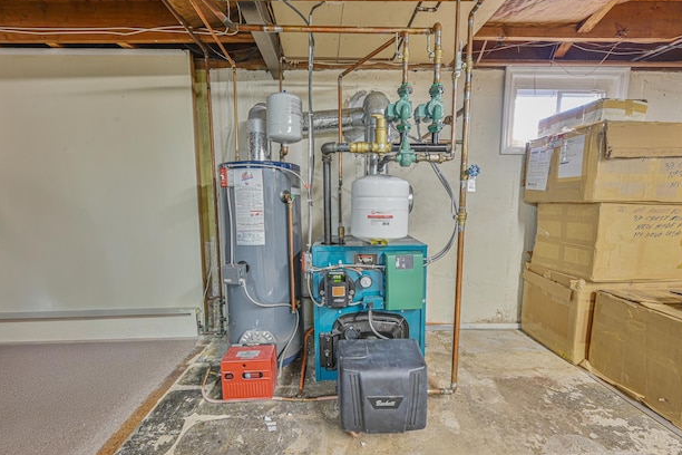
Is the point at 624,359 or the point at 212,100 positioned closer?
the point at 624,359

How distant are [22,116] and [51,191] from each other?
1.95 ft

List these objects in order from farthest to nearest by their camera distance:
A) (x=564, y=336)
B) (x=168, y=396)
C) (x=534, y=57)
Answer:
(x=534, y=57)
(x=564, y=336)
(x=168, y=396)

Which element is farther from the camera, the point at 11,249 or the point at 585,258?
the point at 11,249

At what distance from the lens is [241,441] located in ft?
4.31

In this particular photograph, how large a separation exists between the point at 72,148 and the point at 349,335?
2556mm

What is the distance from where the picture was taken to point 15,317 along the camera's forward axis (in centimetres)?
225

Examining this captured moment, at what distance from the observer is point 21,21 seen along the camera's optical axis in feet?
6.38

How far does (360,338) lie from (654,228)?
1950 millimetres

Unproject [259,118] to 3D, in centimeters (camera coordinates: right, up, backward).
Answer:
(-58, 76, -200)

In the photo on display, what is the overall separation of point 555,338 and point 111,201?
3.54 metres

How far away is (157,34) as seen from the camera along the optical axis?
199 centimetres

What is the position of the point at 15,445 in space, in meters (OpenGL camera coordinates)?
(-1.52, -1.02, -1.29)

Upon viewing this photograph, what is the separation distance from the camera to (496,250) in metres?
2.50

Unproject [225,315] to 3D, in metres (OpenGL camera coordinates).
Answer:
(-0.98, -0.74, -2.40)

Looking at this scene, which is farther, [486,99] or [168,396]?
[486,99]

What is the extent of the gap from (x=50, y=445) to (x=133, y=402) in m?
0.34

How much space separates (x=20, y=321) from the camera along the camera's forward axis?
2.21 metres

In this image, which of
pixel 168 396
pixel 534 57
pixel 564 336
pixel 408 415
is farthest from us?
pixel 534 57

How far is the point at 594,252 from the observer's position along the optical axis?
1.82m

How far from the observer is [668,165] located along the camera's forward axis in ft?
5.79

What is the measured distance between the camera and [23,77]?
2.15 m

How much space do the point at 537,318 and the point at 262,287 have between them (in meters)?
2.13
